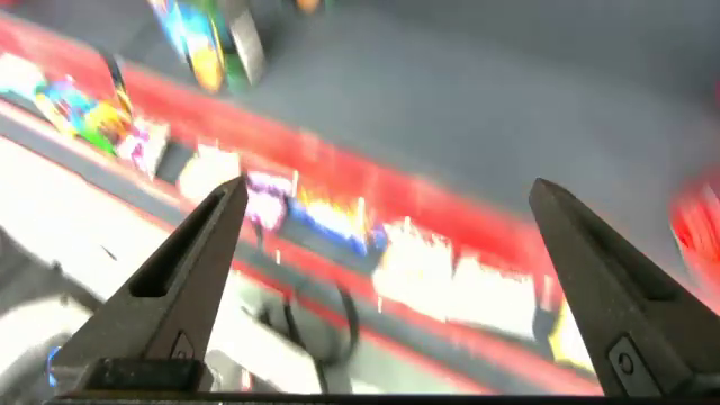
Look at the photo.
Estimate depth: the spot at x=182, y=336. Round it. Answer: 8 cm.
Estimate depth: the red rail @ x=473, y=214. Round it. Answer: 25 cm.
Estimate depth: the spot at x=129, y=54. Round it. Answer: 31 cm.
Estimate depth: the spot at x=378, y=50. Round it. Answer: 30 cm.
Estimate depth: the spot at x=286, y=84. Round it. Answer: 29 cm.
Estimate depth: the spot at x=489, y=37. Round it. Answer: 30 cm.
